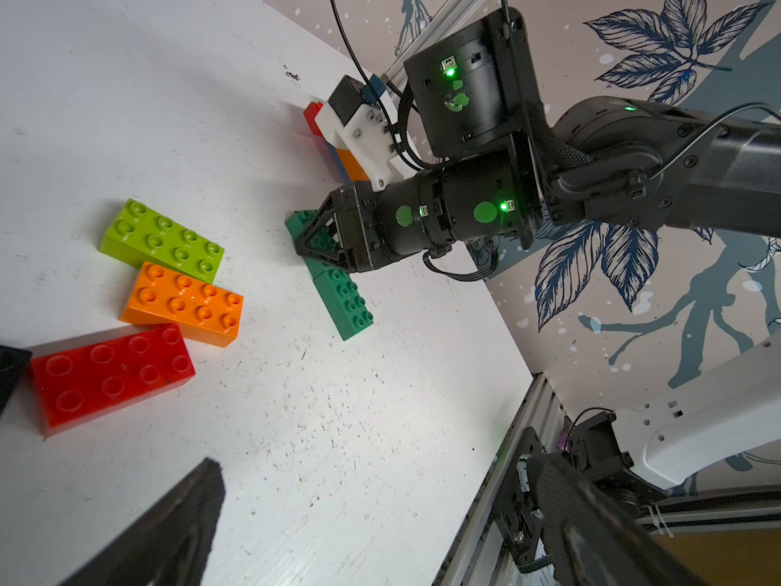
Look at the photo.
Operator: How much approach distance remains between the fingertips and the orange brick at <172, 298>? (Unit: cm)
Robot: 11.7 cm
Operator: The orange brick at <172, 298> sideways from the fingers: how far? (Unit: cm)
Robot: left: 12.9 cm
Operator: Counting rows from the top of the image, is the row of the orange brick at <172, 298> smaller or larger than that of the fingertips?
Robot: smaller
